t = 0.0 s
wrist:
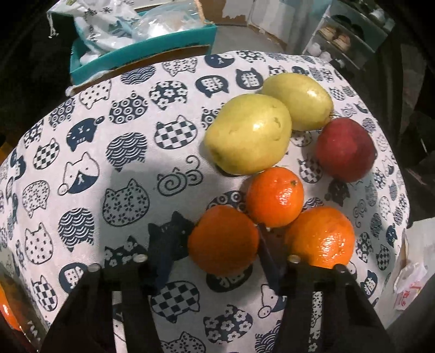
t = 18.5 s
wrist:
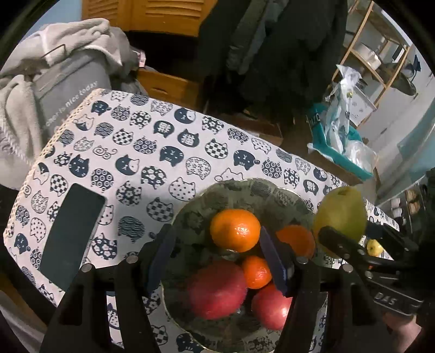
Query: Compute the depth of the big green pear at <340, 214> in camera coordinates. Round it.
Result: 12 cm
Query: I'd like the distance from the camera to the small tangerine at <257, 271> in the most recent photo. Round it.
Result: 18 cm
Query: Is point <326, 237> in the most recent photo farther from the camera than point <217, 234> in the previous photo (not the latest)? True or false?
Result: True
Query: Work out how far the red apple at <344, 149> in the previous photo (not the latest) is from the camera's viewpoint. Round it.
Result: 12 cm
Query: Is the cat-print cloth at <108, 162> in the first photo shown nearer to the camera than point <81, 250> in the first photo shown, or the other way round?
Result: Point <81, 250> in the first photo shown
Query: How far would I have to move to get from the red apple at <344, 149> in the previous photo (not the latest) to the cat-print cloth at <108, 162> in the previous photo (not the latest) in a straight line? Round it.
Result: 22 cm
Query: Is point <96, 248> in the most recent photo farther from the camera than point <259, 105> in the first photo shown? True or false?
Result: True
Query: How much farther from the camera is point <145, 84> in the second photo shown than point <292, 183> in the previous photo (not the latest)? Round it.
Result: 54 cm
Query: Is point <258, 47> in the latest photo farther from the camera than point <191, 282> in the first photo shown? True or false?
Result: True
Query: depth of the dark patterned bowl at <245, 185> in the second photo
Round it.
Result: 28 cm
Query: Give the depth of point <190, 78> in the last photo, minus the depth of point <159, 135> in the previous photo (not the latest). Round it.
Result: 48 cm
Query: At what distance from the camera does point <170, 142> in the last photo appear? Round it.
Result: 27 cm
